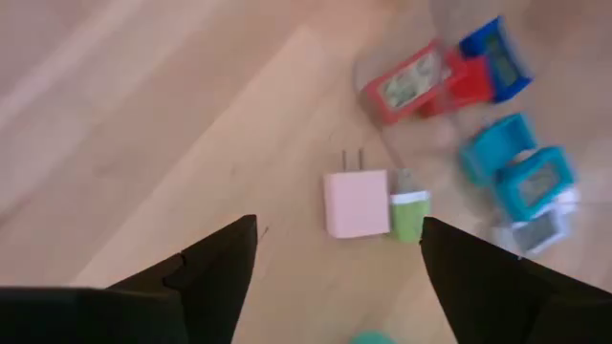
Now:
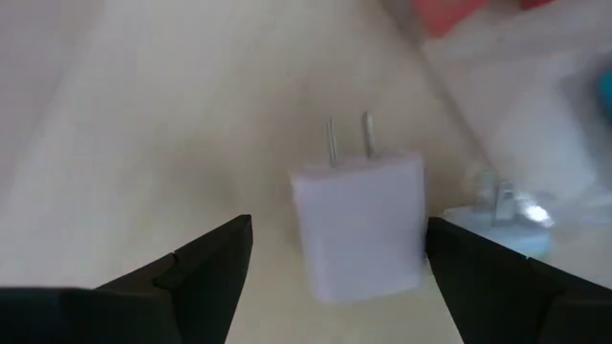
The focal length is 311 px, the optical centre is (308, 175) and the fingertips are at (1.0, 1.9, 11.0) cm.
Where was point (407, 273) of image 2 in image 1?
[382, 224]
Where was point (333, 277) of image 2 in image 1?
[343, 224]
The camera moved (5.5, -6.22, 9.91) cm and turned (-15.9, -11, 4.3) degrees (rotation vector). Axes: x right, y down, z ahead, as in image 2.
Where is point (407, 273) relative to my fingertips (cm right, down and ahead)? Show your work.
In image 1: (382, 224)
Lens distortion: small
With the camera's turn undone = (382, 224) rotated by (15.9, 11, -4.3) degrees = (449, 129)
Disparity in y = 129 - 273 = -144 px
Pixels from centre = 129 - 175 = -46 px
Depth = (focal length · move down - pixels from centre · move ahead) / disparity = (311 · (-6.22) - (-46) · 9.91) / (-144) = (-1934.42 - (-455.86)) / (-144) = -1478.56 / (-144) = 10.3 cm
Right of the camera = (x - centre x) · depth / focal length = (407 - 308) · 10.3 / 311 = 3.3 cm
Down from the camera = (y - centre y) · depth / focal length = (273 - 175) · 10.3 / 311 = 3.2 cm
From the fingertips = (right, down, depth) - fingertips = (3.3, 3.2, 10.3) - (1.0, 1.9, 11.0) = (2.3, 1.3, -0.7) cm
Would the fingertips close on that exact spot? maybe
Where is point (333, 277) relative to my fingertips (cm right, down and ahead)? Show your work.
In image 1: (343, 224)
Lens distortion: small
With the camera's turn undone = (343, 224) rotated by (15.9, 11, -4.3) degrees = (406, 132)
Disparity in y = 132 - 277 = -145 px
Pixels from centre = 132 - 175 = -43 px
Depth = (focal length · move down - pixels from centre · move ahead) / disparity = (311 · (-6.22) - (-43) · 9.91) / (-145) = (-1934.42 - (-426.13)) / (-145) = -1508.29 / (-145) = 10.4 cm
Right of the camera = (x - centre x) · depth / focal length = (333 - 308) · 10.4 / 311 = 0.8 cm
Down from the camera = (y - centre y) · depth / focal length = (277 - 175) · 10.4 / 311 = 3.4 cm
From the fingertips = (right, down, depth) - fingertips = (0.8, 3.4, 10.4) - (1.0, 1.9, 11.0) = (-0.2, 1.5, -0.6) cm
Would the fingertips close on that exact spot? maybe
